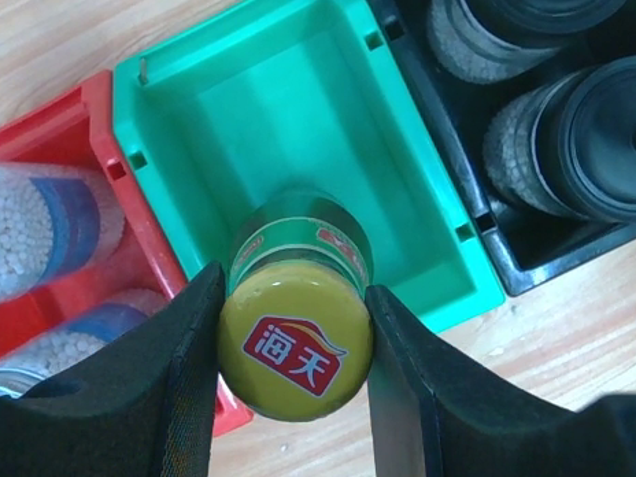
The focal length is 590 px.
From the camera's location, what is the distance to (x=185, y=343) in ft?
0.330

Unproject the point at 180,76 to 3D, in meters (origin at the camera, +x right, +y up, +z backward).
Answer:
(-0.068, 0.080, -0.288)

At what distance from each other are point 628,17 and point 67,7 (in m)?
0.288

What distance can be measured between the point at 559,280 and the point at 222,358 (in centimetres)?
27.5

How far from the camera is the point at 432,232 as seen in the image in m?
0.303

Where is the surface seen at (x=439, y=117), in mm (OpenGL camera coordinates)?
(51, 51, -247)

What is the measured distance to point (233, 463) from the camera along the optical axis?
1.139 feet

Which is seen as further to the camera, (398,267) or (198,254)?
(398,267)

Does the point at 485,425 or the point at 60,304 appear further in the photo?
the point at 60,304

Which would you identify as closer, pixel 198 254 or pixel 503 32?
pixel 503 32

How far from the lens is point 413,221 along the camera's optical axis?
32.3 cm

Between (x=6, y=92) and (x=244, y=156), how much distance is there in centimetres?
14.0

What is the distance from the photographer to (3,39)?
12.75 inches

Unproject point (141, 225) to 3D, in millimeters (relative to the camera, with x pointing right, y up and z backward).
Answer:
(-76, 6, -254)

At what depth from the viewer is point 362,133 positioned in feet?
1.061

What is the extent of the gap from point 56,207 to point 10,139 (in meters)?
0.077

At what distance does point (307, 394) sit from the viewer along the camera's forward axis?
0.120 m

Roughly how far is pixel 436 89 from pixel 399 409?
0.578 ft

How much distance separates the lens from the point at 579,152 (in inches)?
8.48

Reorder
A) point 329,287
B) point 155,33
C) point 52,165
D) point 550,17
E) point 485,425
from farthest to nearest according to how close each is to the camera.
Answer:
1. point 155,33
2. point 52,165
3. point 550,17
4. point 329,287
5. point 485,425

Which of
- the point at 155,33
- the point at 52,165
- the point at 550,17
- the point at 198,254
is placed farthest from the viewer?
the point at 155,33

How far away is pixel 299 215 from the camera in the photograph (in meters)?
0.163

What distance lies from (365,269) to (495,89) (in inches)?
7.90
